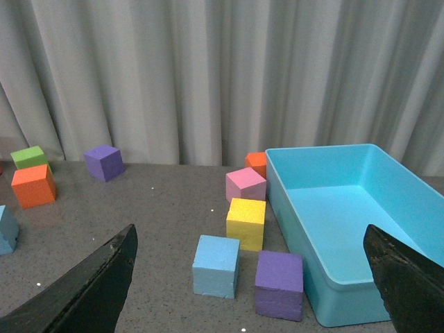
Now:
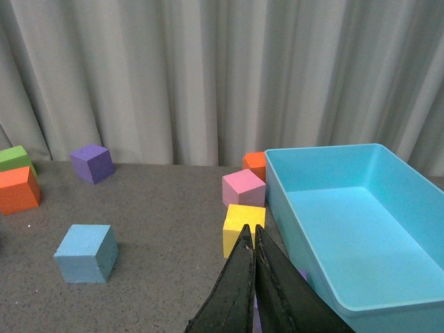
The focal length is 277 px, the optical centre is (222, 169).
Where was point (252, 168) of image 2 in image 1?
[253, 167]
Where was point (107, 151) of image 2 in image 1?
[118, 151]
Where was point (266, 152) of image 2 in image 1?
[267, 152]
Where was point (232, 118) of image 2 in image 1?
[235, 120]
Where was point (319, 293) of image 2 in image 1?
[313, 273]
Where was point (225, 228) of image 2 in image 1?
[228, 219]
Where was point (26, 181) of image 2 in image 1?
[44, 177]
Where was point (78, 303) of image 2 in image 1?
hidden
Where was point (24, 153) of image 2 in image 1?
[41, 153]
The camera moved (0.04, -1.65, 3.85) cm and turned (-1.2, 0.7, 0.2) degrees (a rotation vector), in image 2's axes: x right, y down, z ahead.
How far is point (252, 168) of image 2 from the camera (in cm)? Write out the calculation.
In image 1: (253, 167)
Lens distortion: small
Corrected for the turn = (253, 167) rotated by (1.2, -0.7, -0.2) degrees = (250, 161)
Shift in y = 161 - 168 = -7 px, too small to triangulate
Depth by eye ≈ 55.8 cm
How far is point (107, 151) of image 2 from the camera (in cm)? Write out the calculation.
In image 1: (118, 151)
Lens distortion: small
Corrected for the turn = (118, 151) rotated by (1.2, -0.7, -0.2) degrees = (114, 145)
Shift in x = 114 - 107 = 7 px, too small to triangulate
Depth by eye ≈ 61.5 cm
